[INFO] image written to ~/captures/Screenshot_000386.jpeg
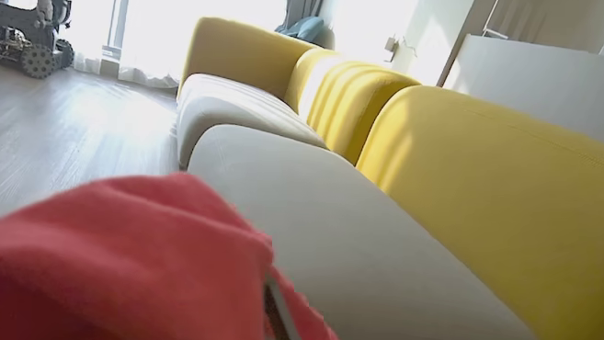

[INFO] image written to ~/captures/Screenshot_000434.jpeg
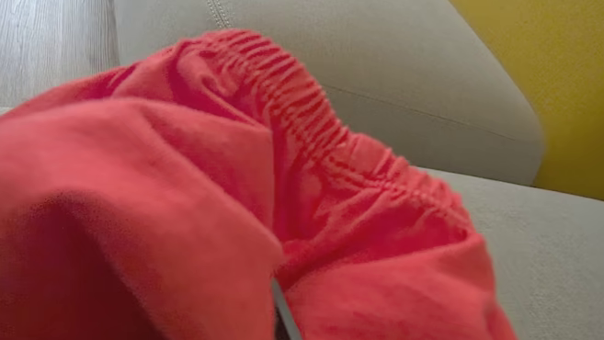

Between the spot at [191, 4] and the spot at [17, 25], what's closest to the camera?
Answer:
The spot at [191, 4]
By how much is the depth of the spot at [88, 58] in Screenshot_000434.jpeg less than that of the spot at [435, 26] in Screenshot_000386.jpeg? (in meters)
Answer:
1.39 m
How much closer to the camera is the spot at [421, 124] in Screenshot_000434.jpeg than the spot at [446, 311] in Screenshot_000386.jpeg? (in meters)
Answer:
0.21 m
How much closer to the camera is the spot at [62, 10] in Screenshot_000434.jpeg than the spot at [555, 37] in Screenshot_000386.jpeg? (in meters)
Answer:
1.13 m
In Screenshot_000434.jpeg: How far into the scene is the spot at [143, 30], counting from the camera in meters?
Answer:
~0.57 m
